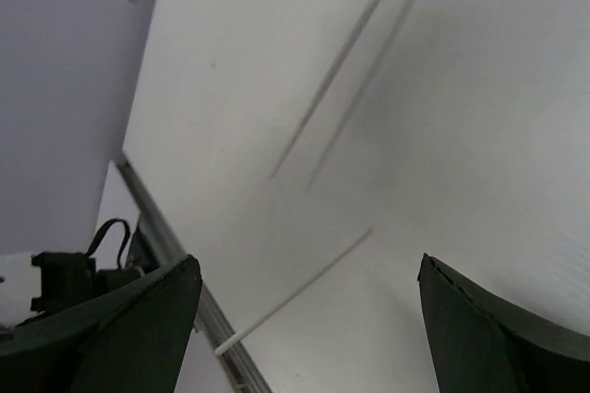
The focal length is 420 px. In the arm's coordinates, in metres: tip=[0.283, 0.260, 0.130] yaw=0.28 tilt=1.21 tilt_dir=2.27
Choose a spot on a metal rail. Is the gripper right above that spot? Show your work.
Metal rail: at (237, 368)
Spot straight below the gripper: (474, 270)
Offset right in the image ~ -0.248 m
Offset up in the image ~ -0.091 m
Image right, in the arm's axes = (cos(yaw), sin(yaw)) = (cos(0.28), sin(0.28)) = (0.961, 0.276)
Image up, in the arm's axes = (-sin(yaw), cos(yaw)) = (-0.276, 0.961)
Move = offset right * image right + offset up * image up = -0.248 * (0.961, 0.276) + (-0.091) * (-0.276, 0.961) = (-0.213, -0.156) m
New position = tip + move = (0.283, 0.260) + (-0.213, -0.156) = (0.070, 0.104) m
Length of the move = sqrt((-0.213)**2 + (-0.156)**2) = 0.264 m
Lined up (within 0.02 m)? 0.264 >= 0.02, so no
